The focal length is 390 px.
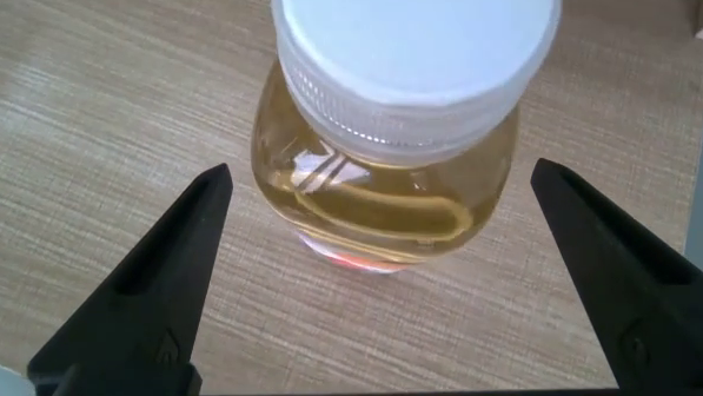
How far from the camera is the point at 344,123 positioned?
0.065m

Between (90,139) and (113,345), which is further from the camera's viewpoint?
(90,139)

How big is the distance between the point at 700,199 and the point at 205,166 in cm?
30.7

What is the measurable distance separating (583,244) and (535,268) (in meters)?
0.143

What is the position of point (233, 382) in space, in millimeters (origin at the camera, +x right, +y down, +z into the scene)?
(-63, 99, 207)

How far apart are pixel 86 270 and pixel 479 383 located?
0.230 metres

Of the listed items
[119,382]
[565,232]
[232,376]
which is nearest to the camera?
[119,382]

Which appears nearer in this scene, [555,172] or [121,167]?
[555,172]

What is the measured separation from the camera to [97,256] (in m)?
0.221

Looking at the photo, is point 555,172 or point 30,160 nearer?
point 555,172

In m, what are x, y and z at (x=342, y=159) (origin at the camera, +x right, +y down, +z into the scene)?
(-0.002, -0.008, 0.079)

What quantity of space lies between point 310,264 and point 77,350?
0.526 feet

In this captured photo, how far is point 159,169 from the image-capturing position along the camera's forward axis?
23.4 cm

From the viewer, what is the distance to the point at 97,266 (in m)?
0.220

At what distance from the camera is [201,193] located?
0.337ft

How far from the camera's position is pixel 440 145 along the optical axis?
6.8 centimetres

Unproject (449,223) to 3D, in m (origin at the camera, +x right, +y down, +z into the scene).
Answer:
(0.024, 0.006, 0.093)

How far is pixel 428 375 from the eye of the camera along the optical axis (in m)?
0.211

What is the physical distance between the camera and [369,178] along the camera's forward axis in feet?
0.266

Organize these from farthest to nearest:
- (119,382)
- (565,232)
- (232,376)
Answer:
(232,376) → (565,232) → (119,382)

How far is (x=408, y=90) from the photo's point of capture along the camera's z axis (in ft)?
0.190

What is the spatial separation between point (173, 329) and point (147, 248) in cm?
1.8

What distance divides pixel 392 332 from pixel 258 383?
0.077 metres
